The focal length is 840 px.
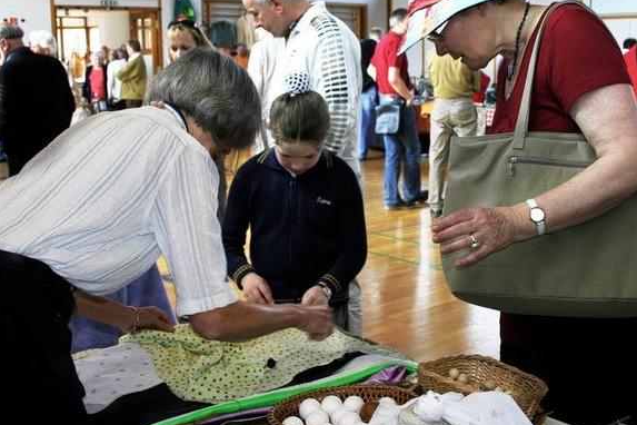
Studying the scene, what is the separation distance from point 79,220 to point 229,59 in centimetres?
46

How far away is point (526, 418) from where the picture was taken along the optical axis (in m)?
1.27

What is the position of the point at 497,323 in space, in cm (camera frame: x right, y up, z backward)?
(90, -56, -420)

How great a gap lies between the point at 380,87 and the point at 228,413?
20.1 feet

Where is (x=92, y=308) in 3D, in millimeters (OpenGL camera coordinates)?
(-535, -228, -1982)

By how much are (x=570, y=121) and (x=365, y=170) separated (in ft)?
27.1

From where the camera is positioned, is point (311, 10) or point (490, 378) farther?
point (311, 10)

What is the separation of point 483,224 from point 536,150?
7.1 inches

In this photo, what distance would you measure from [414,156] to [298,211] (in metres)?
4.83

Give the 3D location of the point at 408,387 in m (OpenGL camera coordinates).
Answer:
(0.18, -0.36, -1.72)

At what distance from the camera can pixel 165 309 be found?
2.72 m

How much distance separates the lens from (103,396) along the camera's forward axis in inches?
70.7

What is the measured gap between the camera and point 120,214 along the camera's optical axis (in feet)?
4.79

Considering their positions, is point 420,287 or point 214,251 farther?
point 420,287

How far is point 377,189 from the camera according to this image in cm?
846

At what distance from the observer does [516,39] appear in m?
1.68

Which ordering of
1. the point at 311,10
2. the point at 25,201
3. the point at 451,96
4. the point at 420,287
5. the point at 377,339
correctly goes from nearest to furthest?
the point at 25,201 < the point at 311,10 < the point at 377,339 < the point at 420,287 < the point at 451,96

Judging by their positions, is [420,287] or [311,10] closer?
[311,10]

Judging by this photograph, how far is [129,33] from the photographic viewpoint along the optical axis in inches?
573

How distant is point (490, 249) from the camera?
61.0 inches

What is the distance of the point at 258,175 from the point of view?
104 inches

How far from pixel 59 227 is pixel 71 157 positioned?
14cm

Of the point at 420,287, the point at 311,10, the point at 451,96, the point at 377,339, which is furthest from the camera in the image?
the point at 451,96
